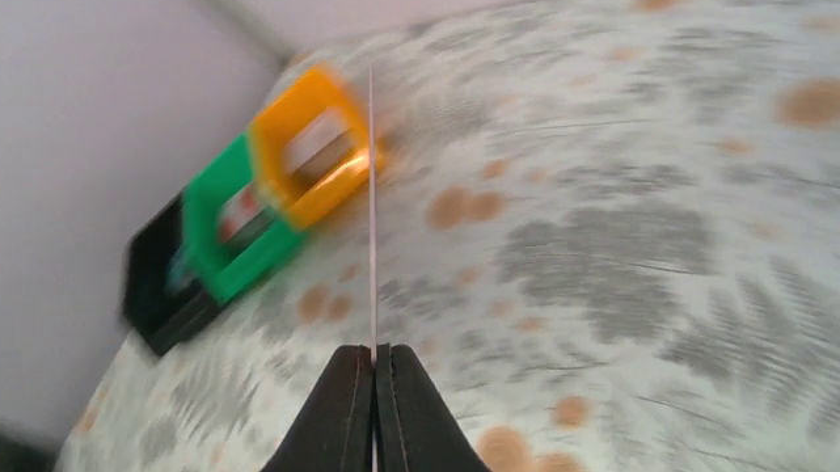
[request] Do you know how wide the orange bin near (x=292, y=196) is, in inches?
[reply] about 5.4 inches
